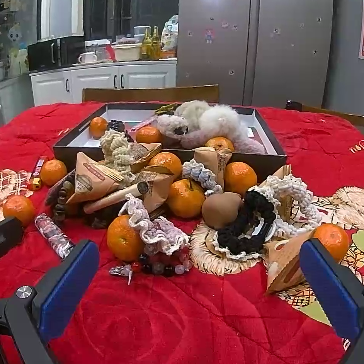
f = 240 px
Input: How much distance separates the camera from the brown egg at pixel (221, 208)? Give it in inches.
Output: About 8.6 inches.
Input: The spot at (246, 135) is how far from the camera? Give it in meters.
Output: About 0.315 meters.
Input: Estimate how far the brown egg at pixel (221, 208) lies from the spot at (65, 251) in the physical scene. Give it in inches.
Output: About 5.8 inches.
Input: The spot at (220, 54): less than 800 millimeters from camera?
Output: No.
